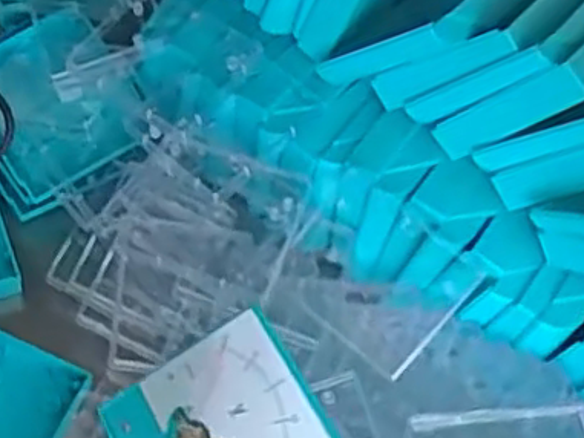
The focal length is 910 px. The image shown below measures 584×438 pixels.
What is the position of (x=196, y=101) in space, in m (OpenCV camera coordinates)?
(-0.061, -0.075, 0.578)

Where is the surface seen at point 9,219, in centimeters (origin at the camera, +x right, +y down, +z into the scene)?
(-20.1, 0.1, 62.7)

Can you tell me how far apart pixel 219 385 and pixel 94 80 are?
215 millimetres

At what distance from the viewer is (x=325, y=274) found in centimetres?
60.6

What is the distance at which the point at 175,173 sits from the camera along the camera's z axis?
57.9 centimetres

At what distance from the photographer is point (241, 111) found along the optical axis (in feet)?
1.918

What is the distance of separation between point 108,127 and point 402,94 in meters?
0.187

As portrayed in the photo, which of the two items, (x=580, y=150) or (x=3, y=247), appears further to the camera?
(x=3, y=247)

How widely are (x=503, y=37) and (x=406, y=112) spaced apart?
0.085 m

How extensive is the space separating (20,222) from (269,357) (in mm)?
230

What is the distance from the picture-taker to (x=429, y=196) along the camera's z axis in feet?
1.839

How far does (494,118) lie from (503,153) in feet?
0.073

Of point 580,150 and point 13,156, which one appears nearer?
point 580,150

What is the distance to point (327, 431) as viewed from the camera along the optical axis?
19.03 inches

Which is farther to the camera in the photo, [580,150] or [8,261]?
[8,261]

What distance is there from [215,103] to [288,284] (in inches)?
5.05

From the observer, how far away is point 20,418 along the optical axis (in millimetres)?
546

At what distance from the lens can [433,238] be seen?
1.816 feet

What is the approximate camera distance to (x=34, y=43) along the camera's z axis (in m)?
0.612

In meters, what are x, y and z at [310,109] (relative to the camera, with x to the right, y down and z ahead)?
(0.011, -0.070, 0.587)

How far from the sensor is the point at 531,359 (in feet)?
1.859
